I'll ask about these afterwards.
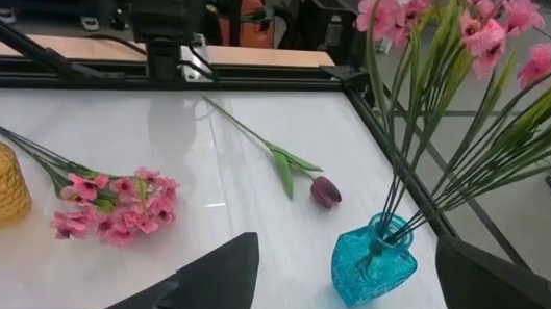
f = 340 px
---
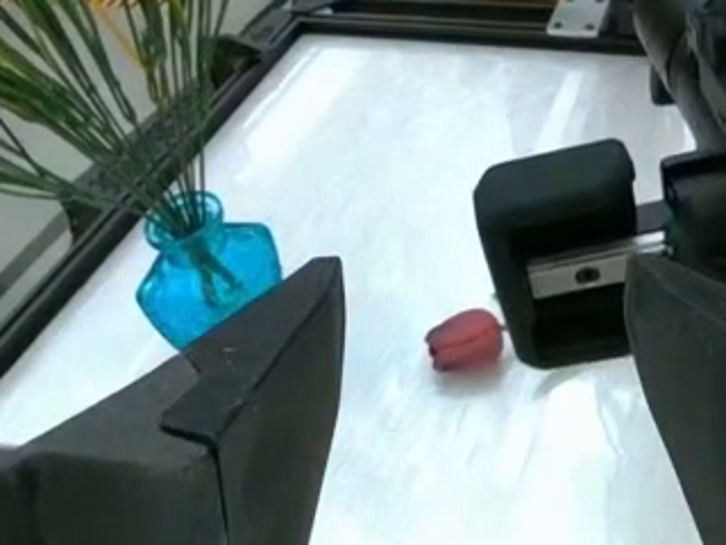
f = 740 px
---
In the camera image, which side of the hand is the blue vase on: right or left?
left

